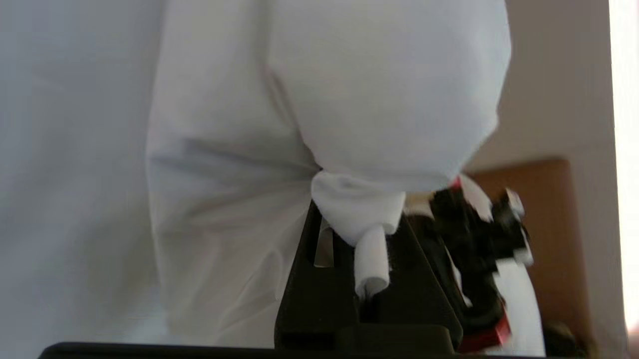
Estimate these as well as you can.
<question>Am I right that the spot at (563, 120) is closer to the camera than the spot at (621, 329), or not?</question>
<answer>yes</answer>
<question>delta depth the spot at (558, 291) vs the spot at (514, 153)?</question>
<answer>The spot at (558, 291) is more remote from the camera than the spot at (514, 153) by 24 cm.</answer>
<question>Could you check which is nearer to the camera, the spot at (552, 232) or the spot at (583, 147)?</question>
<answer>Of the spot at (552, 232) and the spot at (583, 147), the camera is closer to the spot at (583, 147).</answer>
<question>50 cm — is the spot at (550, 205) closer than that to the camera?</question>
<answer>no</answer>
